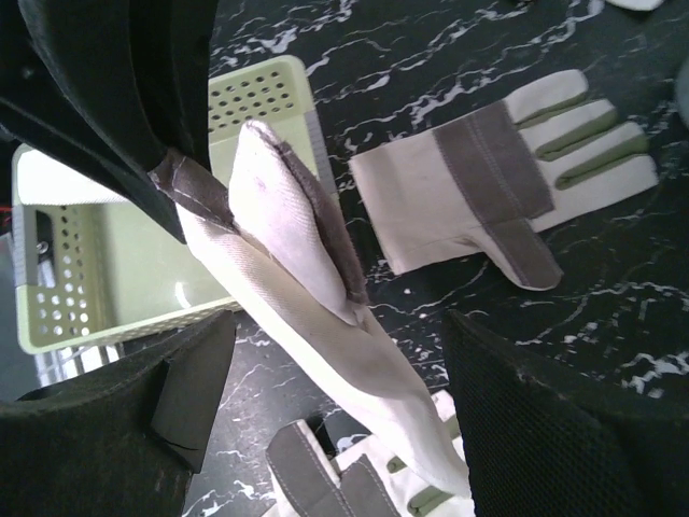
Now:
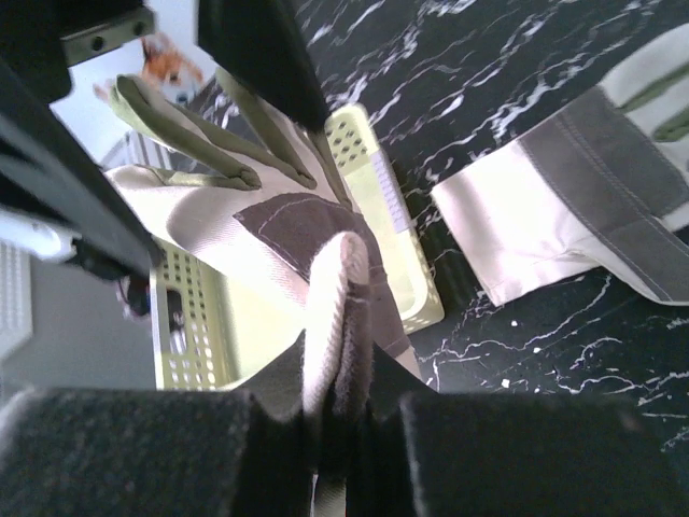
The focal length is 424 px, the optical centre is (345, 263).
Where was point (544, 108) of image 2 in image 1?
[457, 107]
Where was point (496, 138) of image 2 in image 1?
[414, 124]
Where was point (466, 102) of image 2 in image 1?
[391, 84]
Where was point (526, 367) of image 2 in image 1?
[412, 329]
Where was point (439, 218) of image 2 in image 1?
[353, 186]
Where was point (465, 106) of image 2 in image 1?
[390, 86]
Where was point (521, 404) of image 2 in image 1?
on the gripper
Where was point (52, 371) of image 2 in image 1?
out of view
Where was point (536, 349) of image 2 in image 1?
[422, 315]
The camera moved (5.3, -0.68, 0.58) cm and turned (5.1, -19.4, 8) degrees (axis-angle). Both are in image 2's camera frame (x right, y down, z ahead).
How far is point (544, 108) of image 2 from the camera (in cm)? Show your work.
Match in image 1: (457, 107)
Lens distortion: small
With the camera's turn undone = (457, 107) rotated by (-5.1, 19.4, -8) degrees = (600, 102)
Disparity in x = 600 - 544 = 56 px
Pixels from centre = 600 - 345 = 255 px
Depth = (focal length * move right - pixels from centre * move ahead) / disparity = (424 * 5.3 - 255 * 0.58) / 56 = (2247.2 - 147.9) / 56 = 2099.3 / 56 = 37.5 cm
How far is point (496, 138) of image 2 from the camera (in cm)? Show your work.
Match in image 1: (414, 124)
Lens distortion: small
With the camera's turn undone = (414, 124) rotated by (-5.1, 19.4, -8) degrees = (551, 132)
Disparity in x = 551 - 496 = 55 px
Pixels from centre = 551 - 345 = 206 px
Depth = (focal length * move right - pixels from centre * move ahead) / disparity = (424 * 5.3 - 206 * 0.58) / 55 = (2247.2 - 119.48) / 55 = 2127.72 / 55 = 38.7 cm
